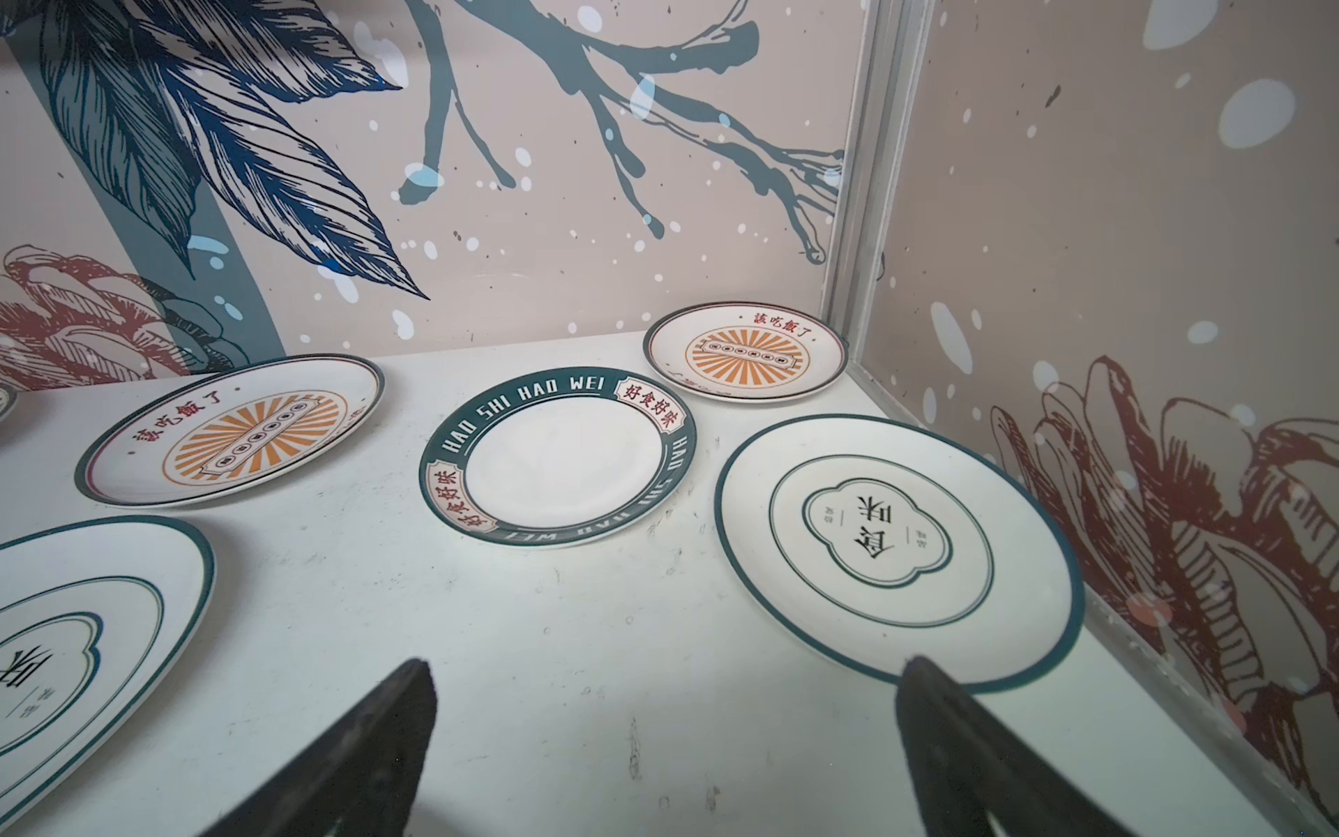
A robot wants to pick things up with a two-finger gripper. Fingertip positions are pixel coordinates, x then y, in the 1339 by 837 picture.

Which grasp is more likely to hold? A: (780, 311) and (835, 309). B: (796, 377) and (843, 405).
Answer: B

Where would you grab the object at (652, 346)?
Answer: [[798, 346], [861, 345]]

